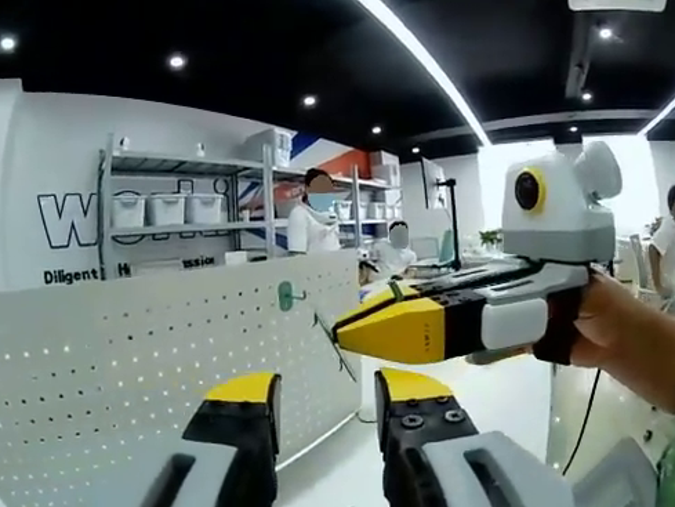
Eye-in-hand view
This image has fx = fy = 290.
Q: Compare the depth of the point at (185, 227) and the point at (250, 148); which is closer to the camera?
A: point at (185, 227)
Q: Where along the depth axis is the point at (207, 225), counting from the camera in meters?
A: 2.15
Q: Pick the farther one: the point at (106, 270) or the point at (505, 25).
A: point at (505, 25)
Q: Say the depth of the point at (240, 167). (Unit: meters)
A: 2.62
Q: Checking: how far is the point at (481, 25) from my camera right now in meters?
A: 1.94
